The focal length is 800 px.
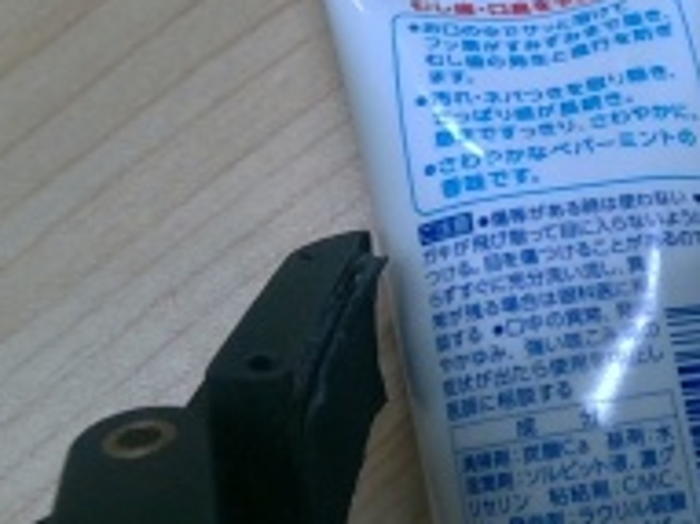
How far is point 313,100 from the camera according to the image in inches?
4.96

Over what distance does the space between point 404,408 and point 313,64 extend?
5.5 centimetres

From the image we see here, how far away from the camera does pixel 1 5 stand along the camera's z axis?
0.134 m

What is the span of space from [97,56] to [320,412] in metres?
0.081

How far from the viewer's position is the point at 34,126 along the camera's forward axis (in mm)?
131

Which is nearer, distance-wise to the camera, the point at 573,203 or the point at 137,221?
the point at 573,203

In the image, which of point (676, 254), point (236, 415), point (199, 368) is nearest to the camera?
point (236, 415)

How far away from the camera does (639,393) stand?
0.284ft

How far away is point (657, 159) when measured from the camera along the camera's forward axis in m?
0.096

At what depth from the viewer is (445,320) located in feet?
0.317

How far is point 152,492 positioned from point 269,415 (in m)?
0.011

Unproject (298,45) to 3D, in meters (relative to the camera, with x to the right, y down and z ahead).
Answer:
(-0.007, -0.034, 0.127)

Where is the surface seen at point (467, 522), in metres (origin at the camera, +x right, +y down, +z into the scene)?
(0.014, 0.030, 0.092)

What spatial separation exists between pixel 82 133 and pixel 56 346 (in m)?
0.032

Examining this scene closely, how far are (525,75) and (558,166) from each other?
0.015 m

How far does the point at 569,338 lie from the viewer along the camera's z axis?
3.55 inches

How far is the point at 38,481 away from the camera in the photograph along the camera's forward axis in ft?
0.409

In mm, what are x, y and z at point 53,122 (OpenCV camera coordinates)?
(-44, -21, 131)

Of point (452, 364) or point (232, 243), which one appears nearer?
point (452, 364)

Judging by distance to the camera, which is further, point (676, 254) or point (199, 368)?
point (199, 368)

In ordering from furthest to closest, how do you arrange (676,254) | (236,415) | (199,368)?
(199,368) → (676,254) → (236,415)

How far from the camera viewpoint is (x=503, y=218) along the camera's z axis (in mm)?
96
